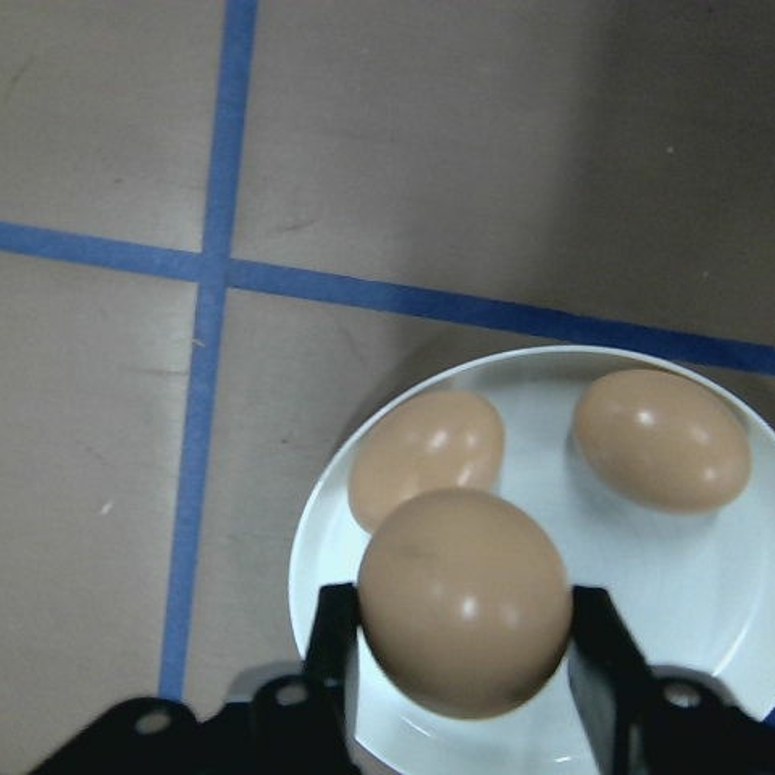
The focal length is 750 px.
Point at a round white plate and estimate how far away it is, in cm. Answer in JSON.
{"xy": [717, 593], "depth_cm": 26.9}
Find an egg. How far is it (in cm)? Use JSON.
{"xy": [462, 582], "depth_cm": 12.9}
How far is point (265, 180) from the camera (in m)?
0.242
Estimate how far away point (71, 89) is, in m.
0.238
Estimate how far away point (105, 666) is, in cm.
29.8
